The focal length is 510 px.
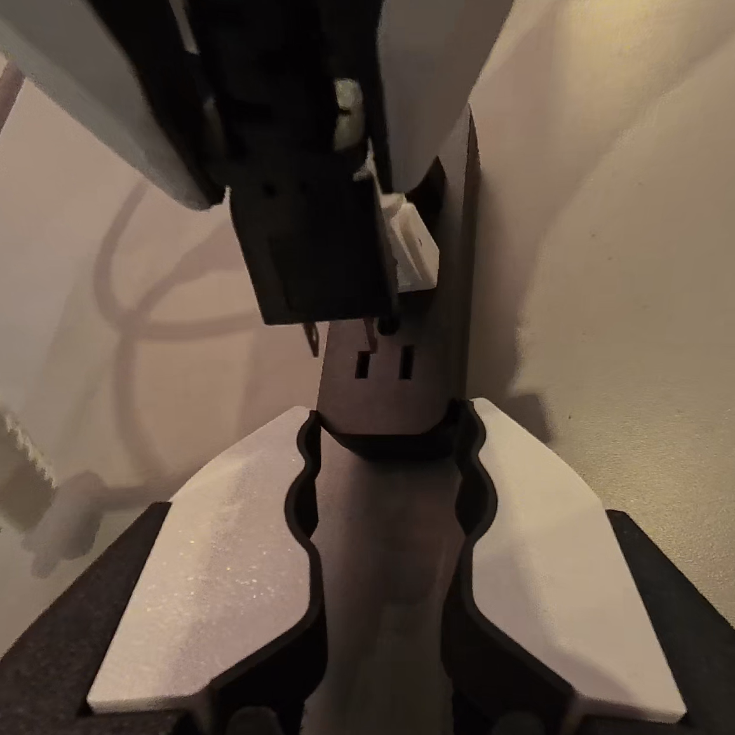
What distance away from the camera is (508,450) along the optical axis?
0.105 meters

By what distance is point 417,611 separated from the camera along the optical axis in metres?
0.132

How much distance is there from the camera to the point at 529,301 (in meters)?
0.165

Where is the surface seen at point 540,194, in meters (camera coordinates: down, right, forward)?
(-0.057, 0.060, 0.183)

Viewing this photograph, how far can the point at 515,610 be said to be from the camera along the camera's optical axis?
0.068 m

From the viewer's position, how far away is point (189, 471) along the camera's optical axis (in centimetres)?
17.7

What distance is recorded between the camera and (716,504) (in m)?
0.121

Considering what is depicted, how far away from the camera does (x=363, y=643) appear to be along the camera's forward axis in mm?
132

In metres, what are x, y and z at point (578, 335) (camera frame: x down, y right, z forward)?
(-0.008, 0.064, 0.154)

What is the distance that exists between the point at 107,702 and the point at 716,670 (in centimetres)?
7.6

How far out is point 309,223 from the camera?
81mm

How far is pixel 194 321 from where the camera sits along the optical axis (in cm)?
20.9

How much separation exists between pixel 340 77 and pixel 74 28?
0.029 metres

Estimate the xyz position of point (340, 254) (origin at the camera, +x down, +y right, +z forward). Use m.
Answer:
(-0.017, -0.004, 0.085)
